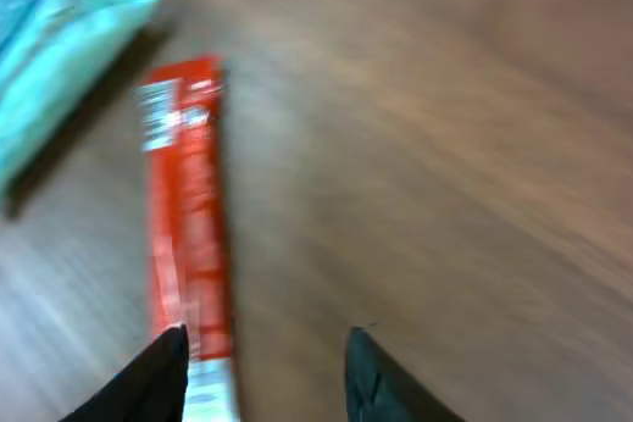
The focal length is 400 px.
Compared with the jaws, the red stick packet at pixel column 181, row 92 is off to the left.
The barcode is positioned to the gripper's left.
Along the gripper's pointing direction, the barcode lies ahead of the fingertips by 10.2 centimeters.
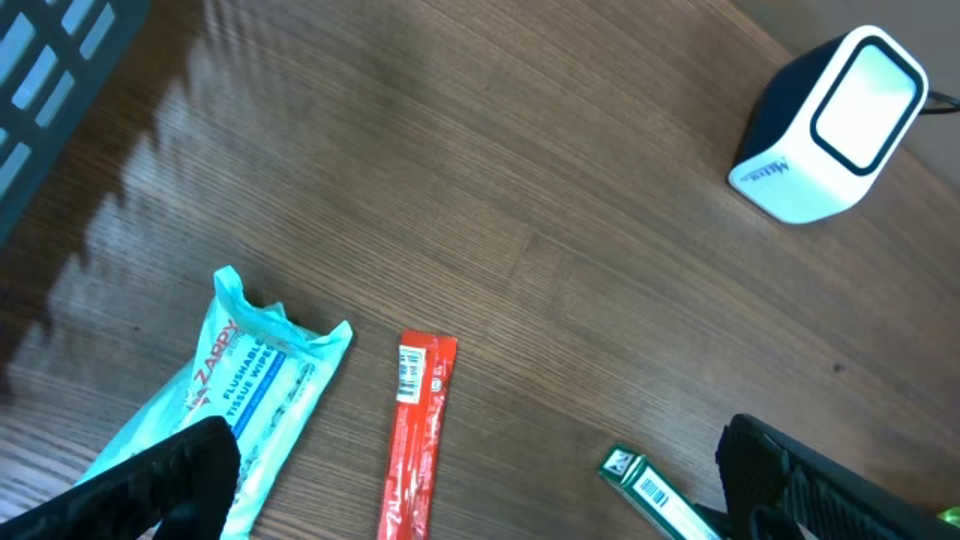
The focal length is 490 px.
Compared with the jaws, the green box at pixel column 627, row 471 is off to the right.
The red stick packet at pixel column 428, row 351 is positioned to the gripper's left.
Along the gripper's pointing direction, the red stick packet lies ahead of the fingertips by 17.4 centimeters.
